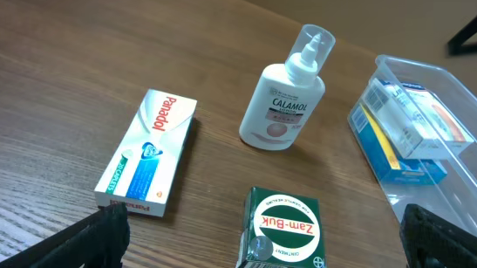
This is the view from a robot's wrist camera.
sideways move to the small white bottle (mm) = right by 21
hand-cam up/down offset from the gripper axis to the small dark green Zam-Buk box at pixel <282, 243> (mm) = down by 109
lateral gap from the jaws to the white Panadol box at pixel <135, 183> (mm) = left by 99
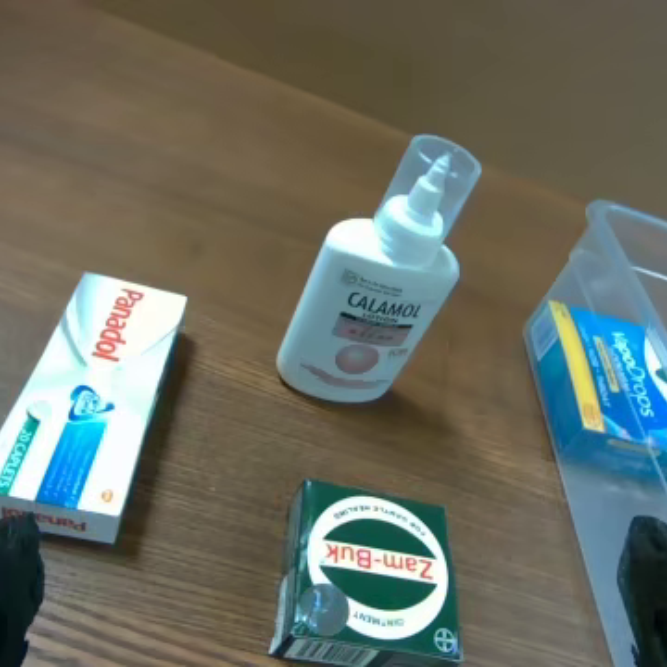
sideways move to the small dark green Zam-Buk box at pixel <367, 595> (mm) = right by 13
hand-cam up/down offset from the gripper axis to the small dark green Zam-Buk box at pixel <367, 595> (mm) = down by 109
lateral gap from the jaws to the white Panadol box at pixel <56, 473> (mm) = left by 99
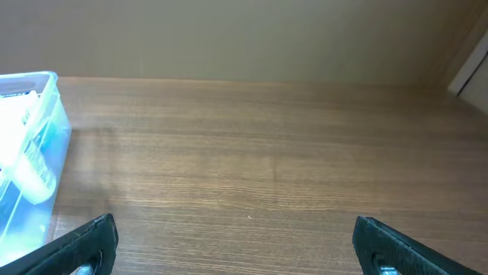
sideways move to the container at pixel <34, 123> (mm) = left by 226
